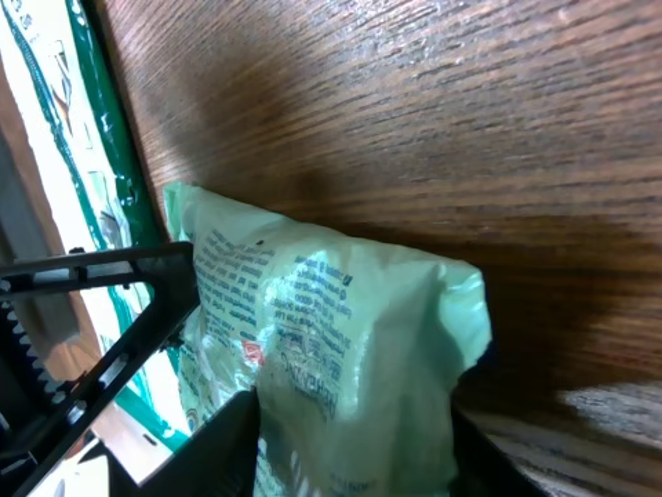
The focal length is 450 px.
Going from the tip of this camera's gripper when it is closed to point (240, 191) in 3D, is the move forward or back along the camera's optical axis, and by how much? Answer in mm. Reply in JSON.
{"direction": "forward", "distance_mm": 36}

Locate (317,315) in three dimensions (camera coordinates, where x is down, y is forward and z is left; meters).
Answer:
(0.011, 0.076, 0.002)

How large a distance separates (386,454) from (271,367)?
0.030 m

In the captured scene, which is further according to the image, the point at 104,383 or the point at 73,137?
the point at 73,137

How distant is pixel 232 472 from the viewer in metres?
0.073

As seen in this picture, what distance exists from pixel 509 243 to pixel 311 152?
0.162 feet

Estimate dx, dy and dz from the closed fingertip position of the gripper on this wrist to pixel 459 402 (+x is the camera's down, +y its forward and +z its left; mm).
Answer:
(-2, 0, -26)

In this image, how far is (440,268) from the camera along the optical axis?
6.6 cm

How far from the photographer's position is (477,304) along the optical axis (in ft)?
0.214

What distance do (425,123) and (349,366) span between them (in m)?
0.043

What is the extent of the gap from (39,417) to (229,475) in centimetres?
8.0

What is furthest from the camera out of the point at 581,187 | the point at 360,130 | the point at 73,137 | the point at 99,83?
the point at 73,137

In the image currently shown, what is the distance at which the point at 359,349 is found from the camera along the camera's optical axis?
0.218 feet

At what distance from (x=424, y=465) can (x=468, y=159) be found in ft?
0.163

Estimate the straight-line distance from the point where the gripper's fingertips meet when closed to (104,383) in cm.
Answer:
7.0

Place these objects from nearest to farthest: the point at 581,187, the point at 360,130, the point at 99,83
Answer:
the point at 581,187, the point at 360,130, the point at 99,83

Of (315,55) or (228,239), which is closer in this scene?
(315,55)

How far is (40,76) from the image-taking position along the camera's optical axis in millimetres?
201

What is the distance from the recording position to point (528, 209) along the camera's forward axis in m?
0.069

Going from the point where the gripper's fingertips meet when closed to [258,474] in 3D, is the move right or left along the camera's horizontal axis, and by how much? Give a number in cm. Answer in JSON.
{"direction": "left", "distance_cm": 1.7}

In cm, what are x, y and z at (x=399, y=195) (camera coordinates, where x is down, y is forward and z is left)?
(-1.0, 8.7, -1.3)

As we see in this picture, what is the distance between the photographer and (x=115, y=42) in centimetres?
16.0

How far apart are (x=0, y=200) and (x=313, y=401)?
46.0 cm

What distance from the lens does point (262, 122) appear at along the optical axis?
11.2 centimetres

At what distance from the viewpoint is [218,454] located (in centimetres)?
6.7

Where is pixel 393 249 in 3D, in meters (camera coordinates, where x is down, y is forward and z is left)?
(0.000, 0.074, -0.010)

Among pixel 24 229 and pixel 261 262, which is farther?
pixel 24 229
